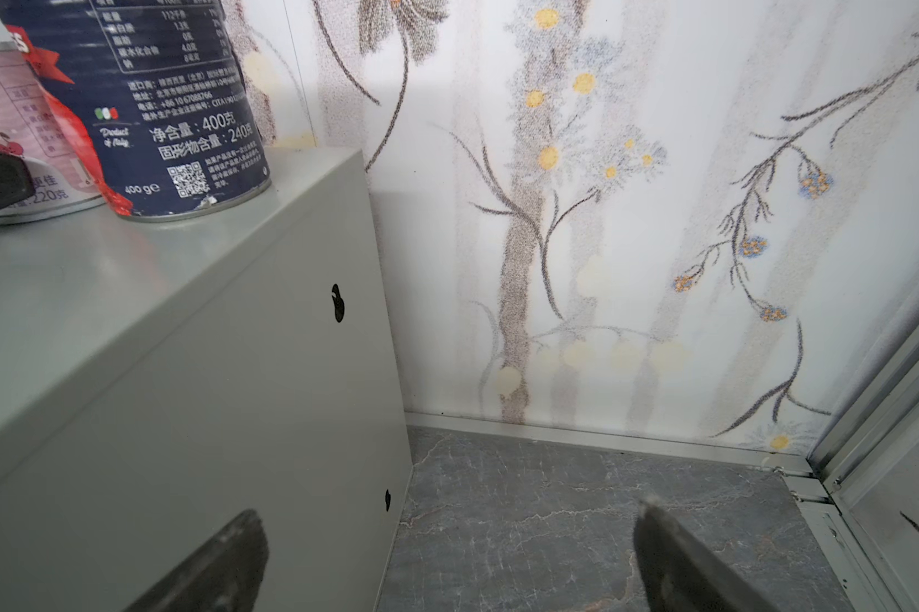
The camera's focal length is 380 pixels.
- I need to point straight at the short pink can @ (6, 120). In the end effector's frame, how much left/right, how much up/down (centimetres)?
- 18.4 centimetres to the left, 8.6 centimetres up
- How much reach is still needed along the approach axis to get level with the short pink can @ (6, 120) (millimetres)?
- Roughly 115 millimetres
